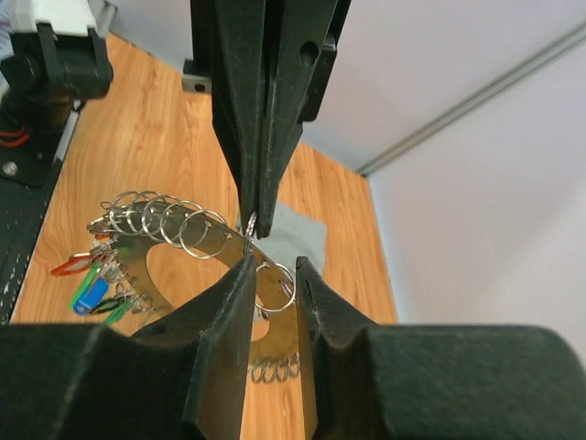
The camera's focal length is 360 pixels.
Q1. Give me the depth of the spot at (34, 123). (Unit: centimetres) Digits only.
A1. 42.0

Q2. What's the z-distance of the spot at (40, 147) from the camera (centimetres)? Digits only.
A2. 43.5

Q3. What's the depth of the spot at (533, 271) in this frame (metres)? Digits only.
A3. 0.663

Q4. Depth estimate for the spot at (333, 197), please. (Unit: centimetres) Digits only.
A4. 85.8

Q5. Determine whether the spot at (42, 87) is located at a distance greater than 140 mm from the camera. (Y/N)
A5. Y

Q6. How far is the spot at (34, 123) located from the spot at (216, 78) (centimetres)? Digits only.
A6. 36.7

